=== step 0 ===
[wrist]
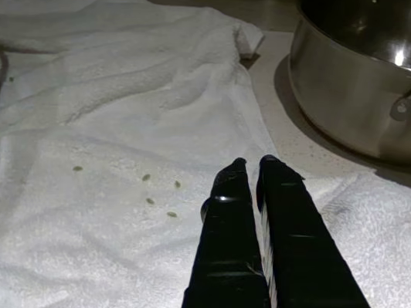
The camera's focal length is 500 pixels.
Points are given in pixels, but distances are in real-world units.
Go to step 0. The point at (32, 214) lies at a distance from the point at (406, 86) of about 32.1cm.
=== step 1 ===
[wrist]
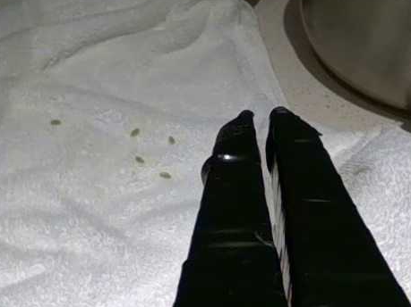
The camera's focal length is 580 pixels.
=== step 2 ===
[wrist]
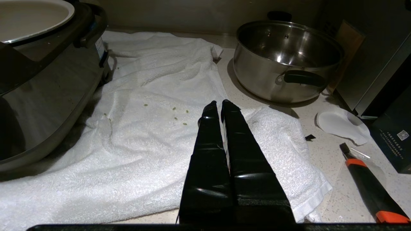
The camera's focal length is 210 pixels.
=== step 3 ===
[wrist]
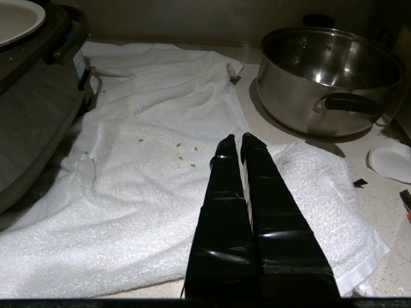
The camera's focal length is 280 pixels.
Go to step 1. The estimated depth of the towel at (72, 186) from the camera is 39.7cm.
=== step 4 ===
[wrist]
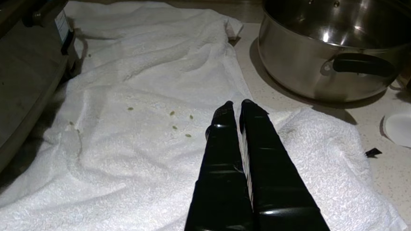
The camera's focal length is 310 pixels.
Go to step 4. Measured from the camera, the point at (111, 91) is 46.8cm away.
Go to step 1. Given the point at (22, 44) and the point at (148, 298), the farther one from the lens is the point at (22, 44).
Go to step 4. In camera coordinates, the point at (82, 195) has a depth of 34.5cm.
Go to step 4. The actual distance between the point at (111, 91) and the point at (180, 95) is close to 10.3cm.
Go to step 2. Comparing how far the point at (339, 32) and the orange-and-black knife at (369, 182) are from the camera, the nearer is the orange-and-black knife at (369, 182).
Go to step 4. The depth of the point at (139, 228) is 31.4cm.
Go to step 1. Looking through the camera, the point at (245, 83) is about 49.5cm away.
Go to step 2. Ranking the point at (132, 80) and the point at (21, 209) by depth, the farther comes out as the point at (132, 80).
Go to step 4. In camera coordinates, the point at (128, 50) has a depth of 54.5cm.
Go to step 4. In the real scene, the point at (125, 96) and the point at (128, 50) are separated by 11.9cm, point to point.
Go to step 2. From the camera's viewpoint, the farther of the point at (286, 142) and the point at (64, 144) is the point at (64, 144).
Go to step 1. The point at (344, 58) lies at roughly 47.2cm from the camera.
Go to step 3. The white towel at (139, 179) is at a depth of 39.1cm.
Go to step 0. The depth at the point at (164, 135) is 49.1cm.
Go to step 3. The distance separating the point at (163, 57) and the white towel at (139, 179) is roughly 33.9cm.
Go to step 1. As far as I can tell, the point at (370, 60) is 45.3cm from the camera.
